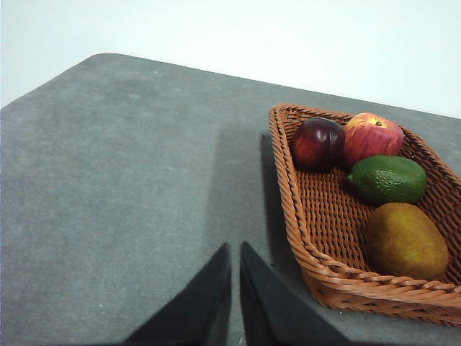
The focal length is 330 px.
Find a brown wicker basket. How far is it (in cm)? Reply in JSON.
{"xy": [325, 264], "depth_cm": 20.3}
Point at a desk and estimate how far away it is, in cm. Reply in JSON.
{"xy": [116, 180], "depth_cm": 32.6}
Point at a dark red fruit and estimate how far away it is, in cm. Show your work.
Location: (317, 143)
Edges: (313, 171), (321, 118)
Span in pixels = sqrt((321 - 313)^2 + (171 - 118)^2) = 54 px
Actual span: about 6.3 cm
Distance from the camera = focal length * actual span / span in pixels = 330 * 6.3 / 54 = 38.5 cm
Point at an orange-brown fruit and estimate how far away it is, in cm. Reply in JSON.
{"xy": [406, 241], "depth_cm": 25.2}
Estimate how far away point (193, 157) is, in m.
0.390
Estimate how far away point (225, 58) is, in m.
0.676
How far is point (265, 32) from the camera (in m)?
0.649
